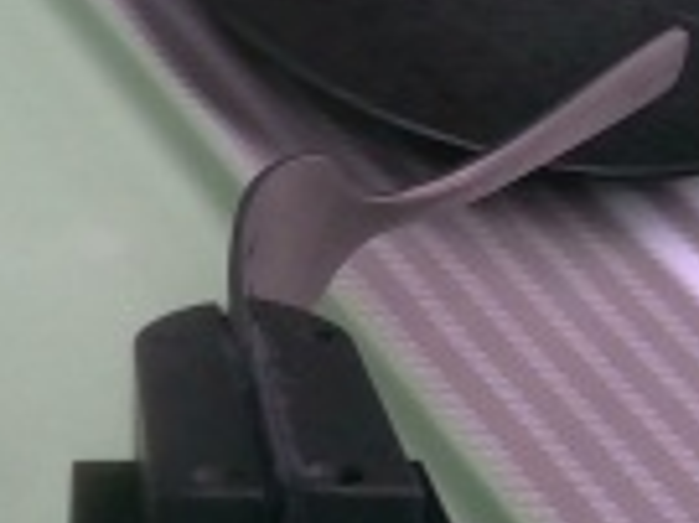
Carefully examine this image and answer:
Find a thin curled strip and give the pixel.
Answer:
[447,178]

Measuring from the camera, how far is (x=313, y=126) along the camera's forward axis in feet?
0.945

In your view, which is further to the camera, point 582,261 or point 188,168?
point 582,261

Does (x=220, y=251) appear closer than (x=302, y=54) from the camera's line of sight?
Yes

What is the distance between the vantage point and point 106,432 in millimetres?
217

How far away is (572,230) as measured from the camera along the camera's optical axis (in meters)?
0.290

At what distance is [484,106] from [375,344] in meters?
0.077

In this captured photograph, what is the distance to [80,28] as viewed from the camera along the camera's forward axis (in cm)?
28.0

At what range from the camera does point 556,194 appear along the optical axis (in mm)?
296

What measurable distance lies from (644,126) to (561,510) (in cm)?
10.2

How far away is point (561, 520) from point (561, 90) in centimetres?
11.7

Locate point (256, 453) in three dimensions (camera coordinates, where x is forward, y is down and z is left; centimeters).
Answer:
(8.8, 1.5, 0.7)

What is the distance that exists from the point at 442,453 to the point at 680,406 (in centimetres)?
6.6

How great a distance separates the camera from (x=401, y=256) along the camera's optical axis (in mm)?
270

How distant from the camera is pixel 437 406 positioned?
0.757 ft

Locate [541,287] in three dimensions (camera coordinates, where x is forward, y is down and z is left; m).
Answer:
(0.276, 0.007, -0.043)

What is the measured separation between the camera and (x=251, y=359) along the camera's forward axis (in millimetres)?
109
